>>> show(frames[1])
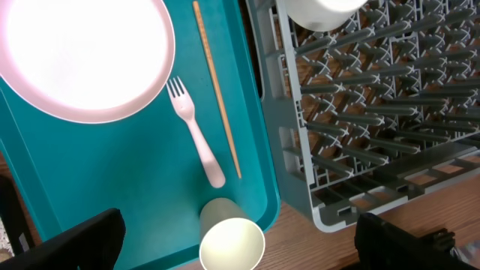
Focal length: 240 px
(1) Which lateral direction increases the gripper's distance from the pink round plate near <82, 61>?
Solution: right
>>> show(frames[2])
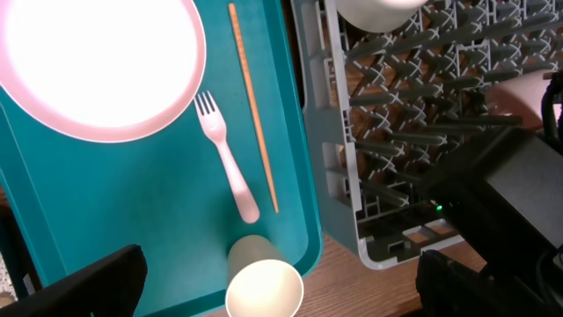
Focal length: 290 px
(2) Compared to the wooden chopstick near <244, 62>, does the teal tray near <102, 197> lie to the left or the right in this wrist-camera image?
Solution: left
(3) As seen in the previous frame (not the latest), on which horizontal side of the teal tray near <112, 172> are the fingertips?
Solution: right
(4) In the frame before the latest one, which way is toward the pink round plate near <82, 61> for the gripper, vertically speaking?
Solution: up
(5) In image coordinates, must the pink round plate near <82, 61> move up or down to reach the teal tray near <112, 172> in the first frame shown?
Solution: down
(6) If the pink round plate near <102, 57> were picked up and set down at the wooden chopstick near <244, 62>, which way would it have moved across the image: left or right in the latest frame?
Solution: right
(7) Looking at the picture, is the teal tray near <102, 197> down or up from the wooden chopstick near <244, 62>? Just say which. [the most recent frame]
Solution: down
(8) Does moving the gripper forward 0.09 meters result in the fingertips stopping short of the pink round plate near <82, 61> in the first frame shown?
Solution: yes
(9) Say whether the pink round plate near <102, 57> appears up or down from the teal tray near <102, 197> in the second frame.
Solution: up
